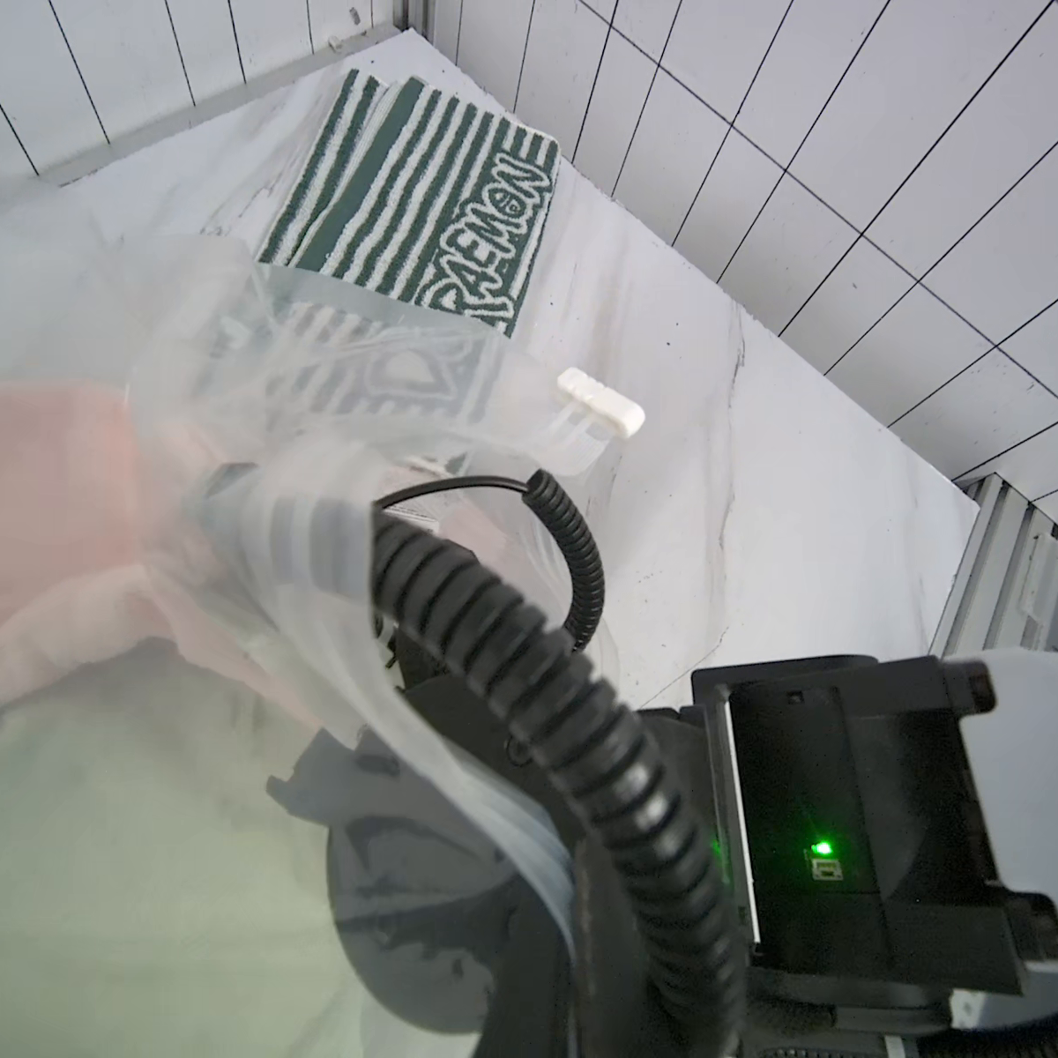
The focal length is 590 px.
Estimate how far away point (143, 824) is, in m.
0.29
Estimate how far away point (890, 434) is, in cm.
53.4
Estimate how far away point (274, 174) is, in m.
0.46
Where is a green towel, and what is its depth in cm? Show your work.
Location: (416, 211)
Opposite edges: (309, 160), (541, 230)
Size in pixels = √((541 − 309)² + (230 − 160)²) = 242 px
Actual size ≈ 18.9 cm
Depth = focal length × actual size / size in pixels = 590 × 18.9 / 242 = 46.1 cm
